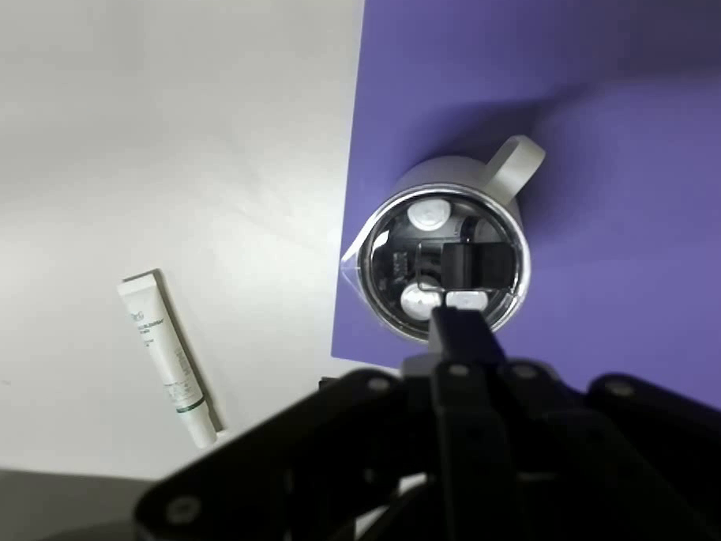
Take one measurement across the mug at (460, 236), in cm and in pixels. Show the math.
True span ≈ 7.9 cm
Edge pixels: (364, 226), (526, 244)
Span in pixels = √((526 - 364)² + (244 - 226)²) = 163 px
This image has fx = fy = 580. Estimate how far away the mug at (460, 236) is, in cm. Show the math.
Depth = focal length × true span / span in pixels = 580 × 7.9 / 163 = 28.1 cm
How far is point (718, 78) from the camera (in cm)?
32.0
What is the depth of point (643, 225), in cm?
35.4
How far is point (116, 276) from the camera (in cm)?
44.4
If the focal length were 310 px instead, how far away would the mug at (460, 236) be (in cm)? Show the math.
Depth = focal length × true span / span in pixels = 310 × 7.9 / 163 = 15.0 cm
